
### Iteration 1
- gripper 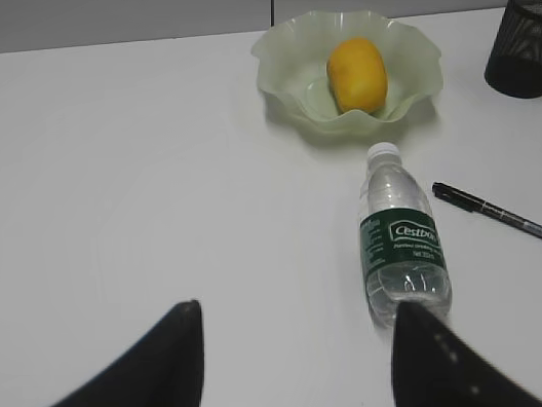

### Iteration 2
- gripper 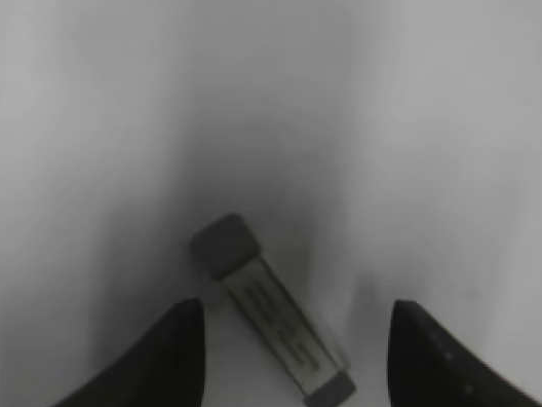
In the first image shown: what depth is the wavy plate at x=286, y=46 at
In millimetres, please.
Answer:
602
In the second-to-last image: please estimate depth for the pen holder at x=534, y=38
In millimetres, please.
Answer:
531
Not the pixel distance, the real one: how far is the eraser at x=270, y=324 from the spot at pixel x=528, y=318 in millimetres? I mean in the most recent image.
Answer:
94
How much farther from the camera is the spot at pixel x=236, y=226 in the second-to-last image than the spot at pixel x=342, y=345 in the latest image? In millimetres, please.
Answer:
299
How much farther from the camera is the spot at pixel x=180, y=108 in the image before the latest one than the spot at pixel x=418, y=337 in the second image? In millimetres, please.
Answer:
485
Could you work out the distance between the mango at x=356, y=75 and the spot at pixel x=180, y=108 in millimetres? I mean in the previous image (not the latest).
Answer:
201
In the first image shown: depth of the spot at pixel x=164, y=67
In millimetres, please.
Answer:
641
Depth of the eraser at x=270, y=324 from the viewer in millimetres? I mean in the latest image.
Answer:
143
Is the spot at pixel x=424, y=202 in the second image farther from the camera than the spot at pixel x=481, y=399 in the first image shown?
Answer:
yes
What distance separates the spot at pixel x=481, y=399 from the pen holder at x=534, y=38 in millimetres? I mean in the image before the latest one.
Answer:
556
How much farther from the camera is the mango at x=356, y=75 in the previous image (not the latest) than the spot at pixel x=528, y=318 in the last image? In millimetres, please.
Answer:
363
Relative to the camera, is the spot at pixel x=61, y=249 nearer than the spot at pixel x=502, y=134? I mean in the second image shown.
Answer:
yes
